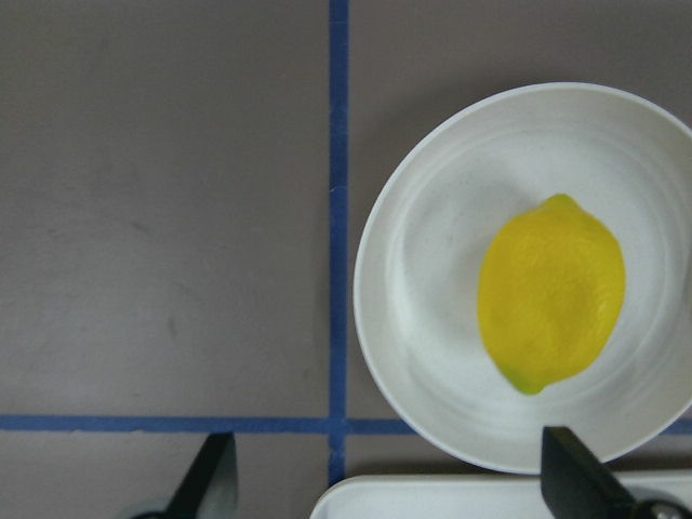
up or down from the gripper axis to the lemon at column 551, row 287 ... up
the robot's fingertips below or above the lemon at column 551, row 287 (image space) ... below
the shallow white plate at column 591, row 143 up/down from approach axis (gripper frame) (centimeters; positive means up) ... 10.6
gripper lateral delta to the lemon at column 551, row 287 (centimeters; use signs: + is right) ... 7.5
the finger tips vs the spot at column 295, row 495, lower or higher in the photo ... higher
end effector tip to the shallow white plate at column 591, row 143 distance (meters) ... 0.189
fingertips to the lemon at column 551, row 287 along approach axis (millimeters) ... 60
